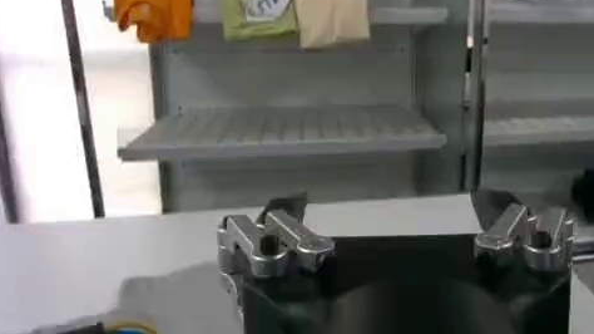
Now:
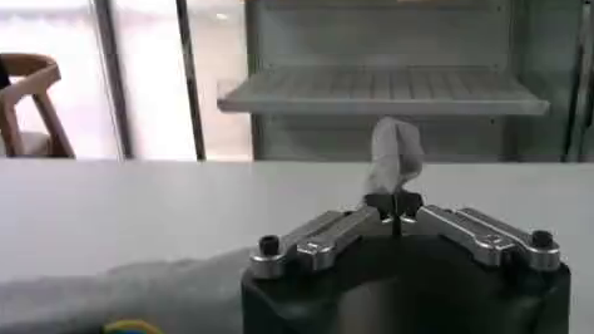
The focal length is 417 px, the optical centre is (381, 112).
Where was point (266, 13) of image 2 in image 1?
[172, 58]
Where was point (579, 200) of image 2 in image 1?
[453, 226]
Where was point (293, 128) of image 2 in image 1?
[204, 173]
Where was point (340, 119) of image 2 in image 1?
[253, 162]
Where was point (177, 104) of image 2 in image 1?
[73, 155]
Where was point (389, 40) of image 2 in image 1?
[299, 82]
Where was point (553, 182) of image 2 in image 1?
[433, 212]
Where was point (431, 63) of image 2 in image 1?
[341, 102]
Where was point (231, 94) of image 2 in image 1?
[134, 142]
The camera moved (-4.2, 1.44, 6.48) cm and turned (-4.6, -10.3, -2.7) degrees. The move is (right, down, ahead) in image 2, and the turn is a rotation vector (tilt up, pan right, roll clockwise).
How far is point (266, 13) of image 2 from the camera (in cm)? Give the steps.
In image 1: (172, 58)
Lens distortion: small
With the camera's turn undone = (172, 58) rotated by (4.6, 10.3, 2.7) degrees = (260, 21)
Disparity in y = 21 - 13 = 8 px, too small to triangulate
Depth ~ 143.7 cm
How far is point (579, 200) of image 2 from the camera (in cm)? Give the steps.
In image 1: (453, 226)
Lens distortion: small
With the camera's turn undone = (453, 226) rotated by (4.6, 10.3, 2.7) degrees = (526, 200)
Disparity in x = 526 - 579 = -53 px
Pixels from centre = 526 - 381 = 145 px
Depth = (focal length * move right - pixels from centre * move ahead) / disparity = (417 * (-4.2) - 145 * 6.48) / (-53) = (-1751.4 - 939.6) / (-53) = -2691 / (-53) = 50.8 cm
